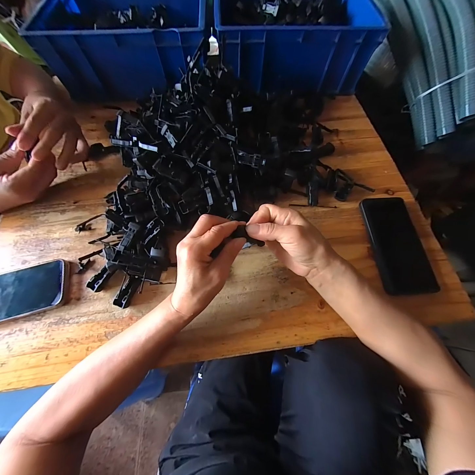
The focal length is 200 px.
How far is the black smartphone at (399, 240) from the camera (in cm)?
32.6
